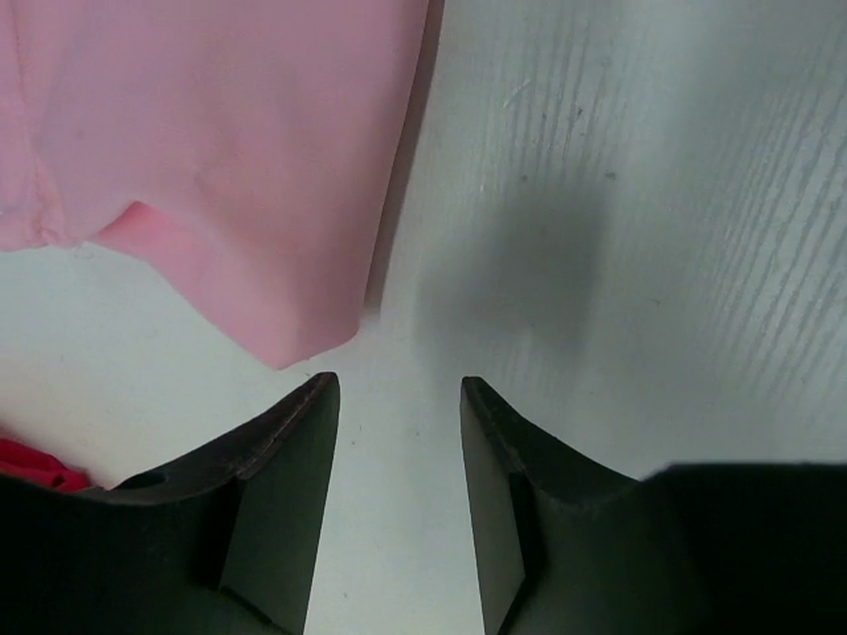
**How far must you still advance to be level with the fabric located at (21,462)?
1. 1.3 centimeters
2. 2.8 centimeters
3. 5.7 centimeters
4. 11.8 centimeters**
3. 5.7 centimeters

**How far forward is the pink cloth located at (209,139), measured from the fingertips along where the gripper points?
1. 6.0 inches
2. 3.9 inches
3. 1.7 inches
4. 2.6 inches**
4. 2.6 inches

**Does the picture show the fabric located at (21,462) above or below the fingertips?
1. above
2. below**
2. below

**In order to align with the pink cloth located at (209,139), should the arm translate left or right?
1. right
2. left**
2. left

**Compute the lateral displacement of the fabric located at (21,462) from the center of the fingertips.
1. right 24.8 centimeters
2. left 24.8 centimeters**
2. left 24.8 centimeters

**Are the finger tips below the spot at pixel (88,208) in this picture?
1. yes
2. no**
1. yes

